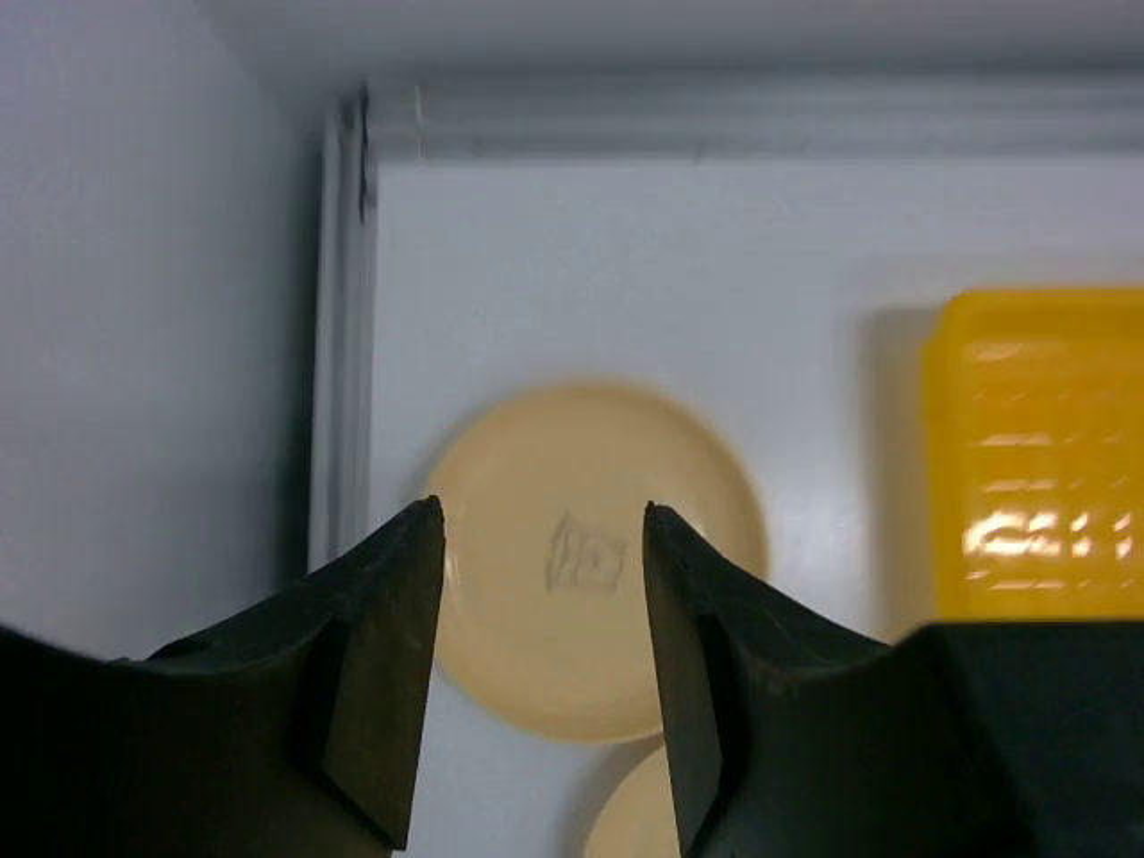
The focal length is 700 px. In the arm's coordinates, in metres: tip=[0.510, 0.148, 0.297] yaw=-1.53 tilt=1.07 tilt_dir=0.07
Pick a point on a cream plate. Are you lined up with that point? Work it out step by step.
Cream plate: at (546, 487)
Going straight down, the gripper lands at: (590, 551)
Offset right in the picture ≈ -0.027 m
Offset up in the picture ≈ 0.038 m
Picture right, in the arm's axes = (cos(yaw), sin(yaw)) = (cos(-1.53), sin(-1.53)) = (0.041, -0.999)
Picture up, in the arm's axes = (-sin(yaw), cos(yaw)) = (0.999, 0.041)
Move = offset right × picture right + offset up × picture up = -0.027 × (0.041, -0.999) + 0.038 × (0.999, 0.041) = (0.037, 0.029) m
Goal = tip + move = (0.510, 0.148) + (0.037, 0.029) = (0.547, 0.177) m
Distance to move = √(0.037² + 0.029²) = 0.047 m
Lined up (within 0.02 m)? 0.047 ≥ 0.02, so no
